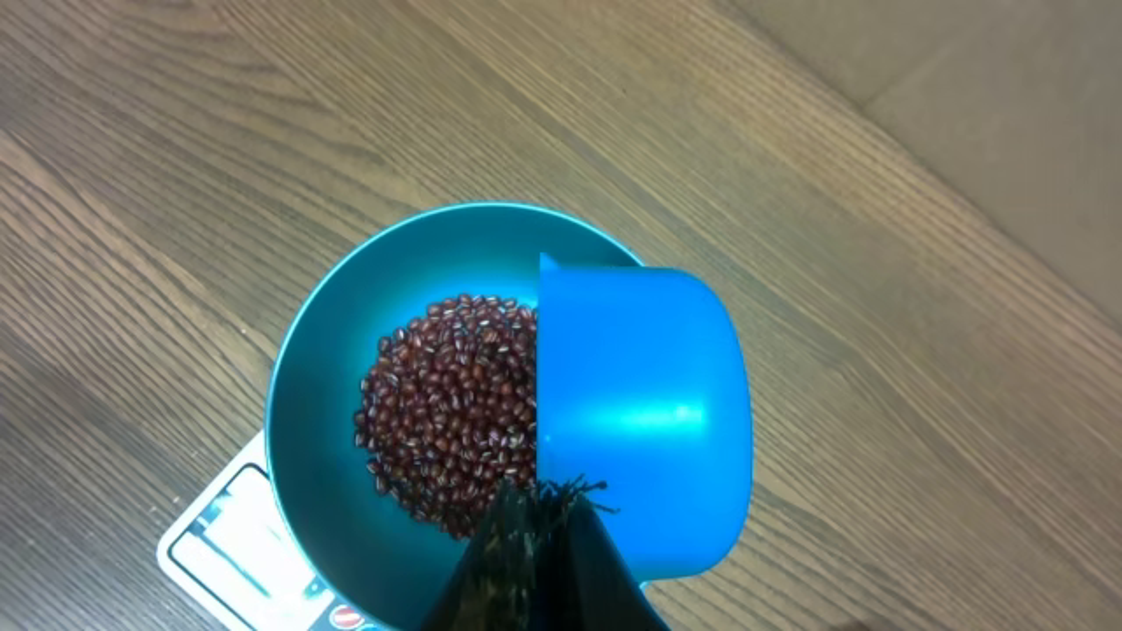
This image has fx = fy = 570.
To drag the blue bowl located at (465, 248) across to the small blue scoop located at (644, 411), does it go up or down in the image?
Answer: Down
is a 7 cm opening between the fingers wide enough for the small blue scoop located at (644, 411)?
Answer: Yes
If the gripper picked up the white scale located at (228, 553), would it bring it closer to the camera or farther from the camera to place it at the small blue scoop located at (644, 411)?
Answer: Closer
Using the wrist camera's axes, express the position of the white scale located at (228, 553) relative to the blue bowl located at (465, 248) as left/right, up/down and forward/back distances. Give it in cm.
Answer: 11.2 cm to the left, then 14.0 cm down, then 1.1 cm forward
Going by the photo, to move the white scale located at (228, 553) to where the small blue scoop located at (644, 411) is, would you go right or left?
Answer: Right
